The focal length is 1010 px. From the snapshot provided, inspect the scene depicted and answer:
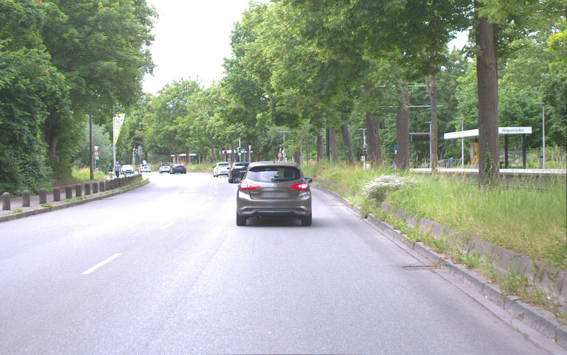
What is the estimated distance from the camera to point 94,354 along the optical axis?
8069 millimetres

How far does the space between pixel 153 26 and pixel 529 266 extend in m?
48.5

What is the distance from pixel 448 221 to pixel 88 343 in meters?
10.3

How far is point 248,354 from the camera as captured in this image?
8.10m

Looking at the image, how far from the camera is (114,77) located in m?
52.9

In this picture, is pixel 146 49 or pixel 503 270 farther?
pixel 146 49

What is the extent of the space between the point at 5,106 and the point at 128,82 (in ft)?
59.4

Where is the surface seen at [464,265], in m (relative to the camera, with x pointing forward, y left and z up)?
(13.70, -2.48, -1.23)

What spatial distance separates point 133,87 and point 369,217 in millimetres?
32272

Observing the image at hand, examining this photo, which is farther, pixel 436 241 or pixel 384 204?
pixel 384 204

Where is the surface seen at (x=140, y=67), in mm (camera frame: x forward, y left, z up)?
(54138, 7570, 5630)

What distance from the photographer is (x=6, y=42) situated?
39397 mm

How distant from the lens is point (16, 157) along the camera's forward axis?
143 ft

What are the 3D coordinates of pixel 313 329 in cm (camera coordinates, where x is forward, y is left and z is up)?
(939, -30, -143)

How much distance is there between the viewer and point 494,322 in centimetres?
979

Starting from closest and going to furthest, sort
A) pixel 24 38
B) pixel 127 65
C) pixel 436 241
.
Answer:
1. pixel 436 241
2. pixel 24 38
3. pixel 127 65

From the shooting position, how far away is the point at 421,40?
2442cm

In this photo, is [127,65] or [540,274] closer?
[540,274]

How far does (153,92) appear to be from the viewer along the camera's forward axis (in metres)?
66.3

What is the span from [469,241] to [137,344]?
7.15 metres

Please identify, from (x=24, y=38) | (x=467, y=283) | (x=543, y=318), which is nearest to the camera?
(x=543, y=318)

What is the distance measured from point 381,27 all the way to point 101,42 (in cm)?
3102

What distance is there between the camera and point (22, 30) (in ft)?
135
